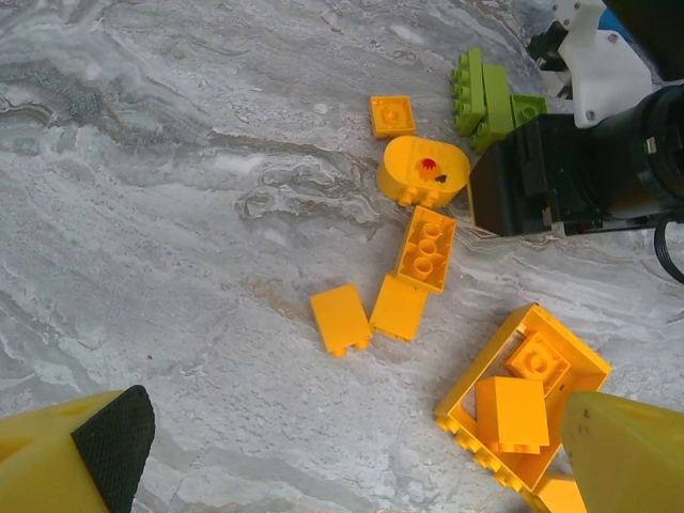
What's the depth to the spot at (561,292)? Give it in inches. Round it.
Close to 12 in.
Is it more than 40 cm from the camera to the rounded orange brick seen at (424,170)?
no
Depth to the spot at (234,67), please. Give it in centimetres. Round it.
Looks like 34 cm.
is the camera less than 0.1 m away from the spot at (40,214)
no
